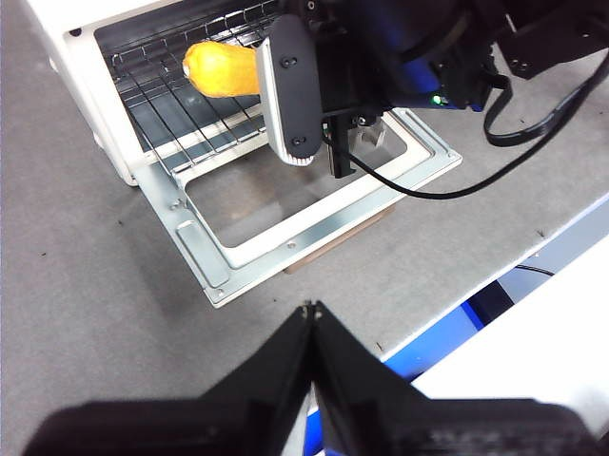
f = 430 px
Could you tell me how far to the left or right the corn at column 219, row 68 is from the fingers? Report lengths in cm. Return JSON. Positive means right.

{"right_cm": -6.4}

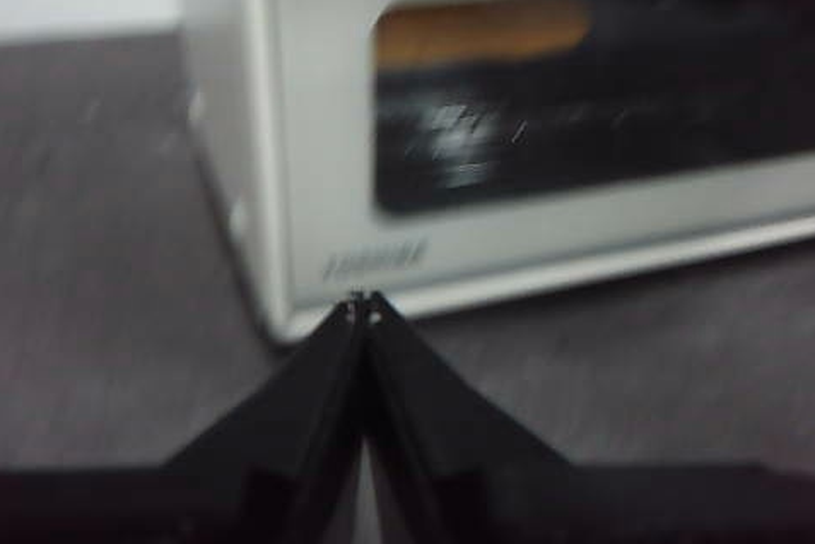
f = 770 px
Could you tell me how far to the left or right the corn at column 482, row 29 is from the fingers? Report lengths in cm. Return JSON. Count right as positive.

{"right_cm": 3.9}

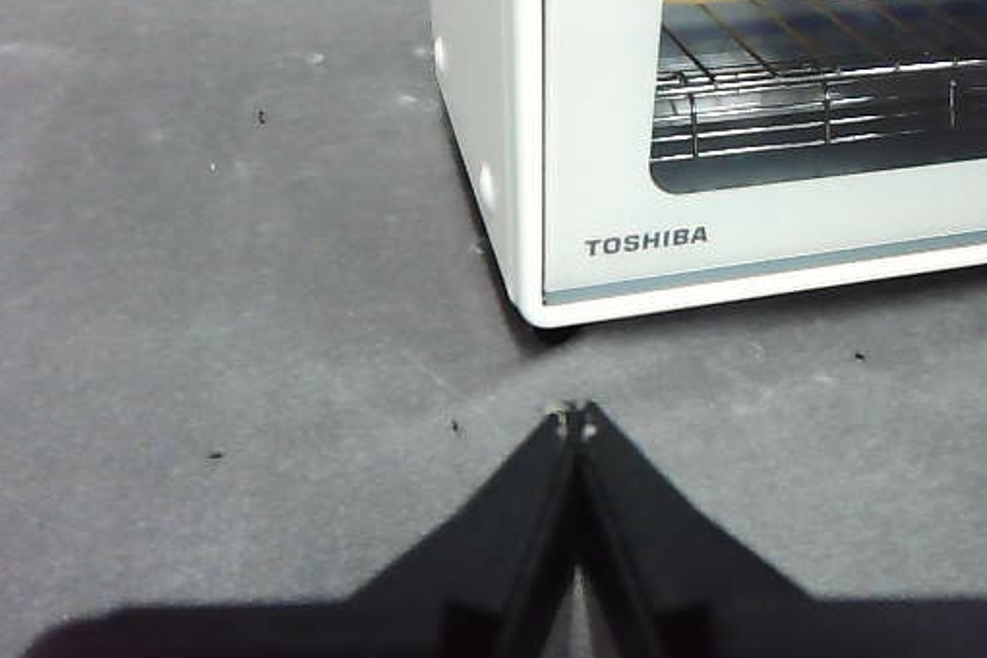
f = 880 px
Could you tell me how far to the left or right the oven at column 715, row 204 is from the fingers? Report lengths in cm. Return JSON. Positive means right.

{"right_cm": 4.3}

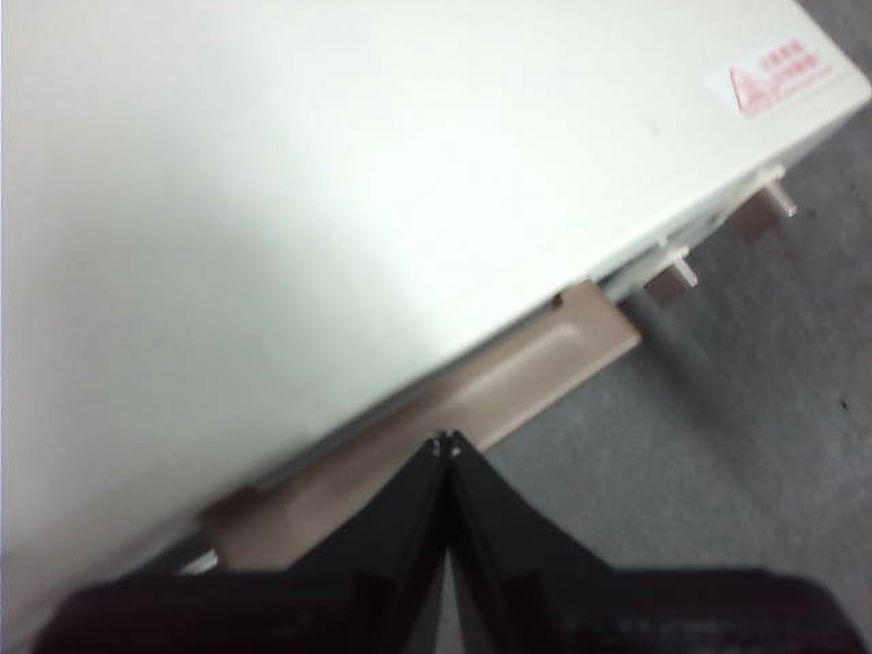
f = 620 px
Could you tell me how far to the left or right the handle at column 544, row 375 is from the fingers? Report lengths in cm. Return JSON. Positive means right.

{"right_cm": 2.8}

